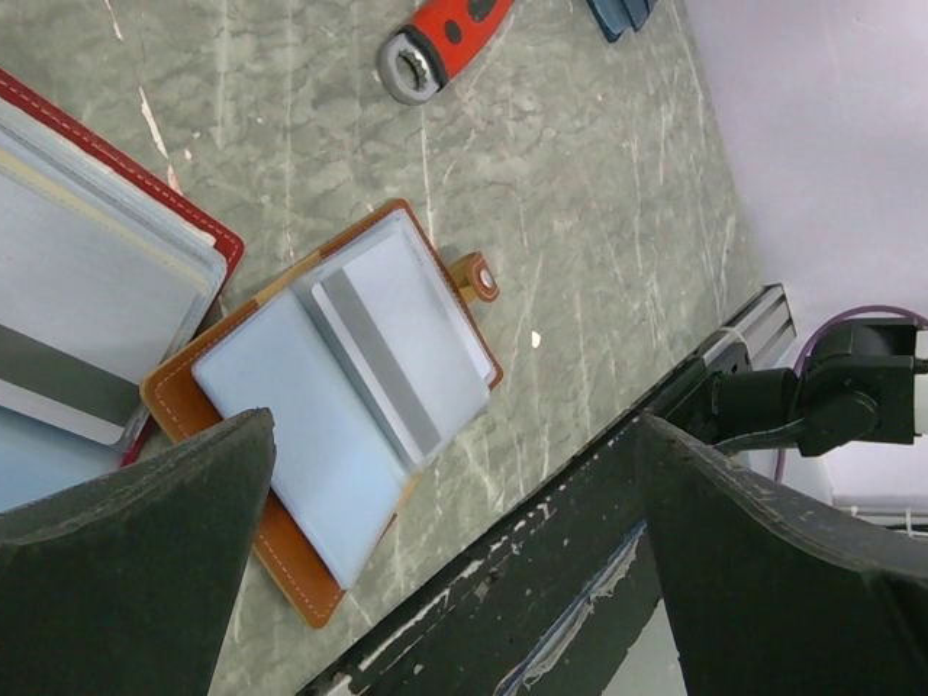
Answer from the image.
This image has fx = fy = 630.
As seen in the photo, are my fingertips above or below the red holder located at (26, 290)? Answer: Below.
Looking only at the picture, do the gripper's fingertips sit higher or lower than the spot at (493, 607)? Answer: Higher.
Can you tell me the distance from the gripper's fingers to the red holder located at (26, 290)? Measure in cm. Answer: 12.1 centimeters.
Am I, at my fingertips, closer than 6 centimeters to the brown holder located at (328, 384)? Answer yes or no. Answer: No.
